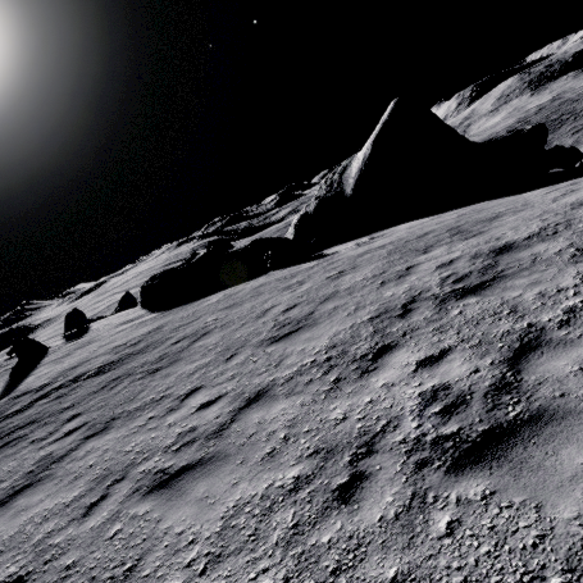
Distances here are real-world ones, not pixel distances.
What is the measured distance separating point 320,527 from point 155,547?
204cm

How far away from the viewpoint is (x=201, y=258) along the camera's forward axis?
86.5 ft

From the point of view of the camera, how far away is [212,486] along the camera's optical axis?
4.94 m

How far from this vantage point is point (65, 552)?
16.4 ft

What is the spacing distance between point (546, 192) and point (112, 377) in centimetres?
1468

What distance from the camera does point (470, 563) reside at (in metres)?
2.65

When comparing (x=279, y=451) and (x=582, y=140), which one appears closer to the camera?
(x=279, y=451)

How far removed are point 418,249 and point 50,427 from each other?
10770 mm

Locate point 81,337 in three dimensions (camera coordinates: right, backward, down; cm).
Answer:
(-1139, -2287, 266)

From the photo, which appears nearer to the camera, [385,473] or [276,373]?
[385,473]

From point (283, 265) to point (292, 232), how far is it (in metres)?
7.39

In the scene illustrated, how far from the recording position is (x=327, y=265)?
1438 cm

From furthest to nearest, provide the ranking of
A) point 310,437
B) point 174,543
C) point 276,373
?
point 276,373 → point 310,437 → point 174,543

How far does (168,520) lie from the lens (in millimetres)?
4683

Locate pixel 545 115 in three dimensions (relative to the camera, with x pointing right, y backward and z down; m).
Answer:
(36.11, -59.28, -24.50)

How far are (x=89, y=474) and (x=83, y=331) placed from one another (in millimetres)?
20785

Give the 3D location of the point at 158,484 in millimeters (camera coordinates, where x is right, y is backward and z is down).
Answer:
(-1844, -5543, 2710)

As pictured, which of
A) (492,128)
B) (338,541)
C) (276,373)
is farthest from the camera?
(492,128)

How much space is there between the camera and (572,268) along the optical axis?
6252 millimetres

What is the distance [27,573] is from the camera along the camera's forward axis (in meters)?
4.97

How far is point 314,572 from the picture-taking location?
10.3 ft

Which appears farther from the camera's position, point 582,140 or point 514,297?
point 582,140

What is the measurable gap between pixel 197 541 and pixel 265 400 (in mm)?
2604
